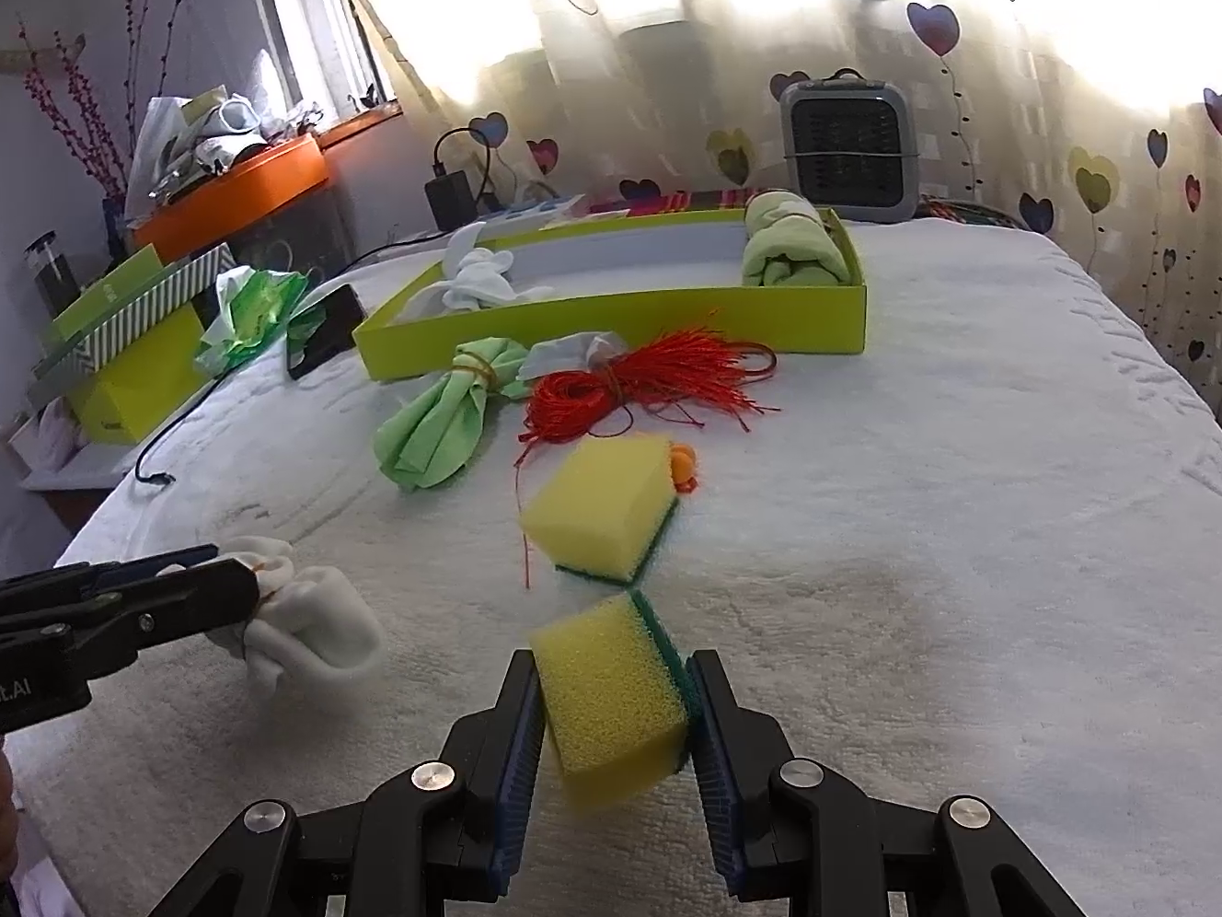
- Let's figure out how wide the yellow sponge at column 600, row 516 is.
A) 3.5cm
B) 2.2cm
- A
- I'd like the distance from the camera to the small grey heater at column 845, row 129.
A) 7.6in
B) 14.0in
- B
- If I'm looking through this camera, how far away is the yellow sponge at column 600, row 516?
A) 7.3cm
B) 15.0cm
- B
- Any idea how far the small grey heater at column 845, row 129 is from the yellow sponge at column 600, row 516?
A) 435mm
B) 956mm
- A
